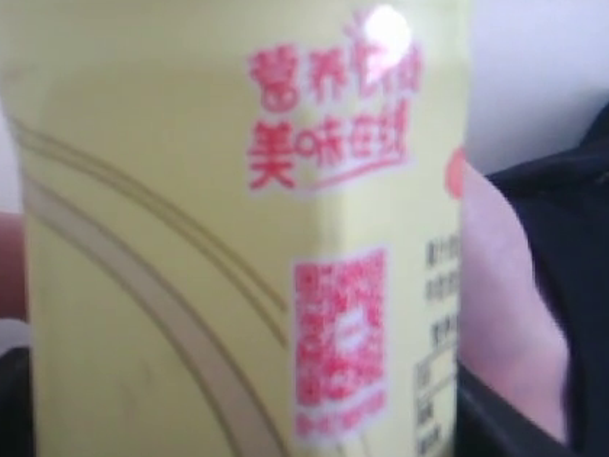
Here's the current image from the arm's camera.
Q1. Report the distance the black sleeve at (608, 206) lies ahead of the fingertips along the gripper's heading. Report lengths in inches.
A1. It's 2.9 inches.

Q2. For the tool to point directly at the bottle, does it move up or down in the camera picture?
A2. Looks like up.

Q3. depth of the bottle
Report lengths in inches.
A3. 2.8 inches or so.

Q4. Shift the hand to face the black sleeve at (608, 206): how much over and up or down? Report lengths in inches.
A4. 3.7 inches to the right and 0.4 inches up in the tool frame.

